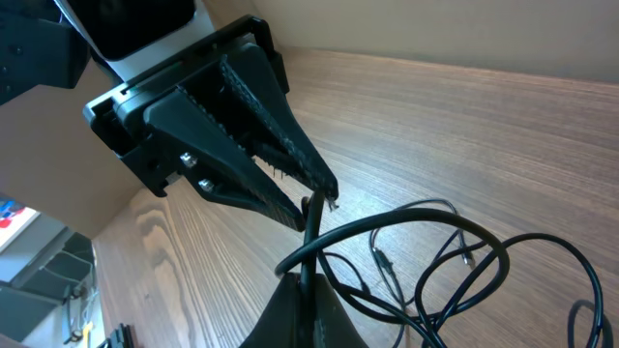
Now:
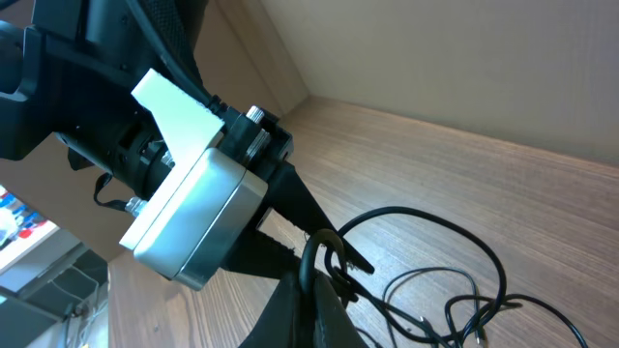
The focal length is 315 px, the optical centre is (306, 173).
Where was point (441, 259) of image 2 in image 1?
[421, 193]
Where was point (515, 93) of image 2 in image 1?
[488, 14]
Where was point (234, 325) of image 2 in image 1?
[223, 282]
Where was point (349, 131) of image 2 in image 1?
[323, 79]
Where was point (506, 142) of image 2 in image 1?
[481, 70]
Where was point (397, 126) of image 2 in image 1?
[370, 67]
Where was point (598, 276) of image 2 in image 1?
[571, 190]
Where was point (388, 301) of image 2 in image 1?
[373, 241]
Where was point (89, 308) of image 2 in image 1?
[87, 289]
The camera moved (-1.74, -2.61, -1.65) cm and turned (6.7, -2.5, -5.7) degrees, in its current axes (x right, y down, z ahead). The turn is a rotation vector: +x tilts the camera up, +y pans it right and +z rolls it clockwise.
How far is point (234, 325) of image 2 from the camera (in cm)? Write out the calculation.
In image 1: (223, 282)
Lens distortion: small
With the camera's turn undone = (223, 282) rotated by (-6.7, 2.5, 5.7) degrees = (221, 315)
Disparity in x = 221 − 234 = -13 px
Pixels from centre = 221 − 306 = -85 px
Depth = (focal length × move right − pixels from centre × move ahead) ÷ disparity = (315 × (-1.74) − (-85) × (-1.65)) ÷ (-13) = (-548.1 − 140.25) ÷ (-13) = -688.35 ÷ (-13) = 53.0 cm
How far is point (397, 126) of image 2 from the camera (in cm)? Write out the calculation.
In image 1: (370, 67)
Lens distortion: small
With the camera's turn undone = (370, 67) rotated by (-6.7, 2.5, 5.7) degrees = (391, 113)
Disparity in y = 113 − 126 = -13 px
Pixels from centre = 113 − 173 = -60 px
Depth = (focal length × move down − pixels from centre × move ahead) ÷ disparity = (315 × (-2.61) − (-60) × (-1.65)) ÷ (-13) = (-822.15 − 99) ÷ (-13) = -921.15 ÷ (-13) = 70.9 cm
